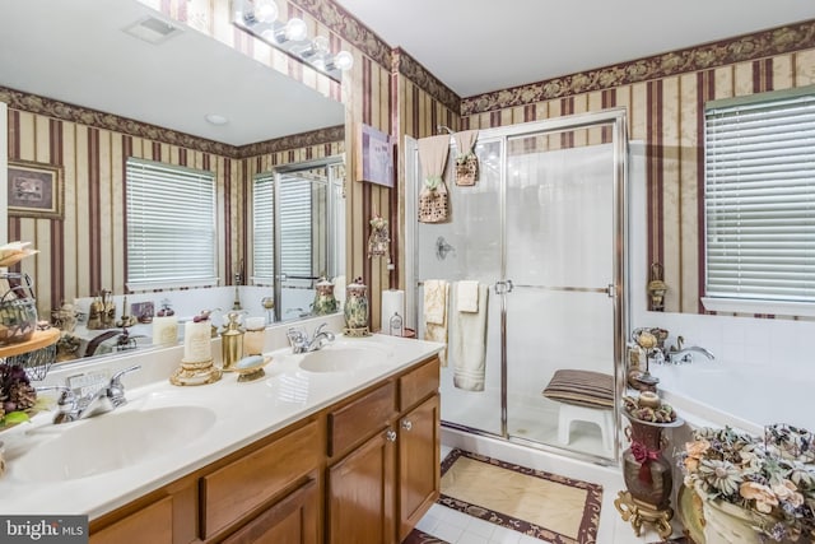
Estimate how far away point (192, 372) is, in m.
1.292
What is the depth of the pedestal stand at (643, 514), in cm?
174.5
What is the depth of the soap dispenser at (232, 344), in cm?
146.3
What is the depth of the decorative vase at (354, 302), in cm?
203.7
